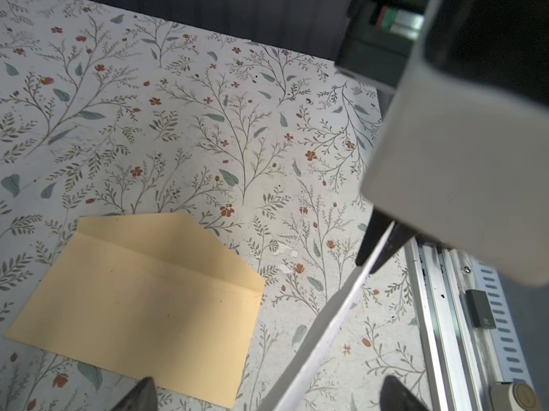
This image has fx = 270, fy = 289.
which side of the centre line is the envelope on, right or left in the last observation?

left

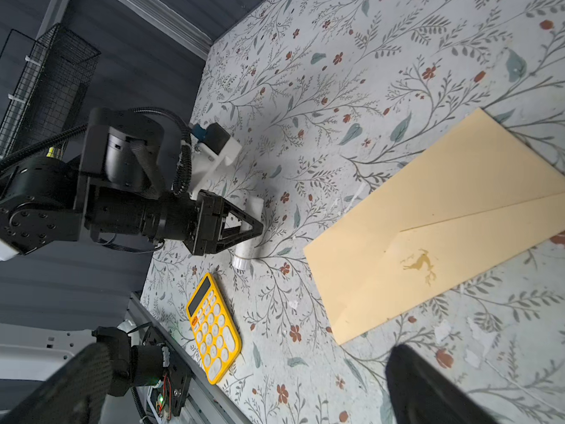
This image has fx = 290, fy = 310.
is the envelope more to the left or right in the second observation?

right

